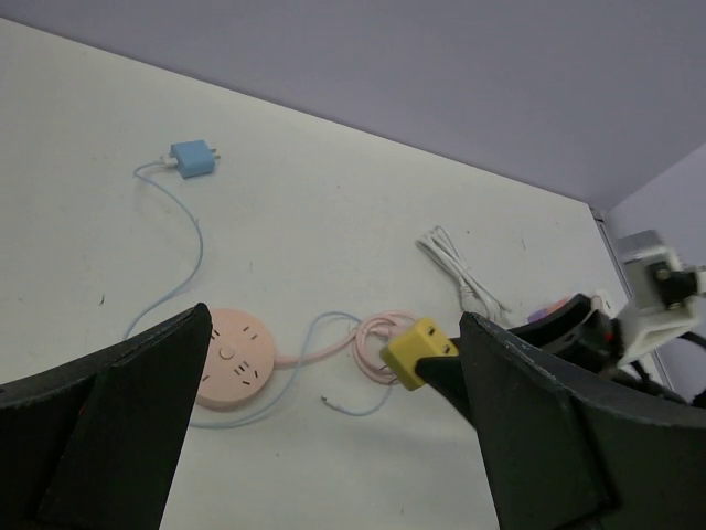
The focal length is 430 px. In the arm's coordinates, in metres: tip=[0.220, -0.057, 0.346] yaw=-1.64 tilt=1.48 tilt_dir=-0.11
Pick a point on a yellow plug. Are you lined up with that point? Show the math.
Yellow plug: at (423, 341)
Spot straight below the gripper: (199, 467)
Error right in the image ≈ 0.117 m
Error up in the image ≈ 0.064 m
Image right, in the arm's axes = (cos(yaw), sin(yaw)) = (cos(-1.64), sin(-1.64)) = (-0.069, -0.998)
Image up, in the arm's axes = (-sin(yaw), cos(yaw)) = (0.998, -0.069)
Move = error right * image right + error up * image up = 0.117 * (-0.069, -0.998) + 0.064 * (0.998, -0.069) = (0.056, -0.121) m
New position = tip + move = (0.220, -0.057) + (0.056, -0.121) = (0.276, -0.178) m
Length of the move = sqrt(0.056^2 + (-0.121)^2) = 0.133 m
Lined up (within 0.02 m)? 0.133 >= 0.02, so no
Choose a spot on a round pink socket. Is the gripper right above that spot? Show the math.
Round pink socket: at (238, 367)
Spot straight below the gripper: (199, 467)
Error right in the image ≈ 0.017 m
Error up in the image ≈ 0.092 m
Image right, in the arm's axes = (cos(yaw), sin(yaw)) = (cos(-1.64), sin(-1.64)) = (-0.069, -0.998)
Image up, in the arm's axes = (-sin(yaw), cos(yaw)) = (0.998, -0.069)
Move = error right * image right + error up * image up = 0.017 * (-0.069, -0.998) + 0.092 * (0.998, -0.069) = (0.091, -0.023) m
New position = tip + move = (0.220, -0.057) + (0.091, -0.023) = (0.311, -0.080) m
Length of the move = sqrt(0.091^2 + (-0.023)^2) = 0.094 m
Lined up (within 0.02 m)? 0.094 >= 0.02, so no
